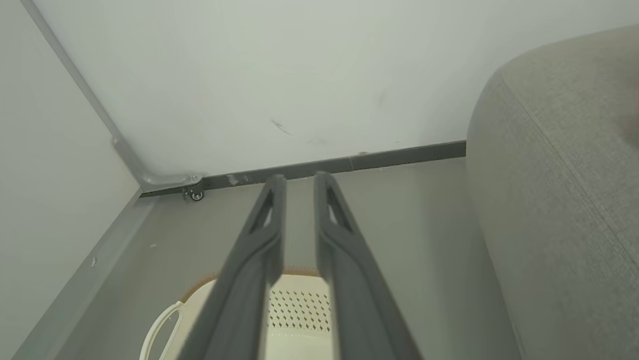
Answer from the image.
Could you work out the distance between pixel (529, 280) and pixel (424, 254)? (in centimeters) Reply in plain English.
The straight-line distance between pixel (529, 280) and pixel (424, 254) is 35.8 cm.
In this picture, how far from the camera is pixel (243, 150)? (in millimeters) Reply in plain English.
Pixel (243, 150) has a depth from the camera of 989 mm.
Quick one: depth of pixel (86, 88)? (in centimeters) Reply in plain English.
In this image, the depth of pixel (86, 88) is roughly 91.3 cm.
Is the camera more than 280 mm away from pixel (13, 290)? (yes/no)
yes
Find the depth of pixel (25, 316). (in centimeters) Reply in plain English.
Relative to the camera, pixel (25, 316) sits at a depth of 63.8 cm.
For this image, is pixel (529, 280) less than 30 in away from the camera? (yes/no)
yes
